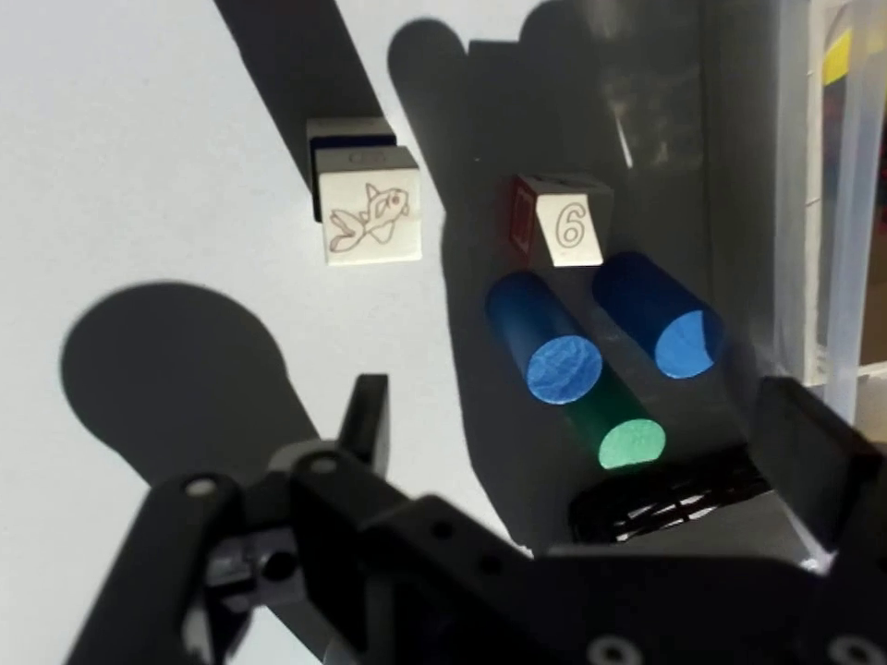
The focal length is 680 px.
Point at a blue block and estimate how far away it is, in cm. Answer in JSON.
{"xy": [565, 369], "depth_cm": 24.5}
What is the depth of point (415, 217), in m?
0.207
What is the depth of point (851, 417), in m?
0.207
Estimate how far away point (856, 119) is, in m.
0.164
